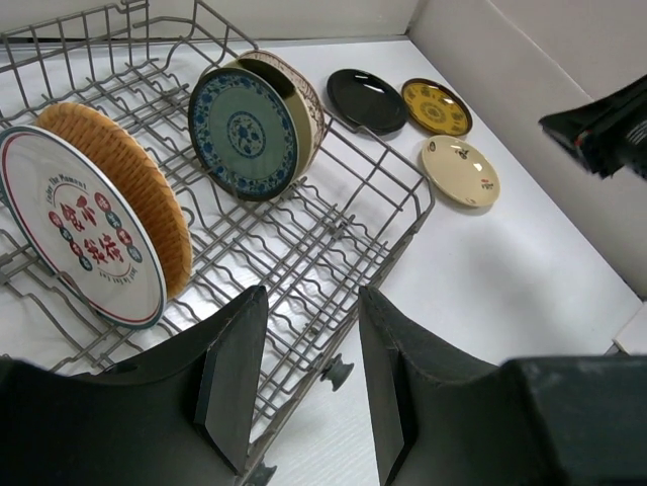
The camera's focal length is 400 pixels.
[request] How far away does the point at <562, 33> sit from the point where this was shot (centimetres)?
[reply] 67.4 centimetres
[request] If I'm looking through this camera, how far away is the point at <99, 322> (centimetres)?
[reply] 36.2 centimetres
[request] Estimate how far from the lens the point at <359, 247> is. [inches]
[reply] 20.2 inches
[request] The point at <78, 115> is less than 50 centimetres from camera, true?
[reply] yes
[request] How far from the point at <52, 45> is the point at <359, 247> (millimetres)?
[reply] 471 millimetres
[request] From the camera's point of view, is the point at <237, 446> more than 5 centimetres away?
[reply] yes
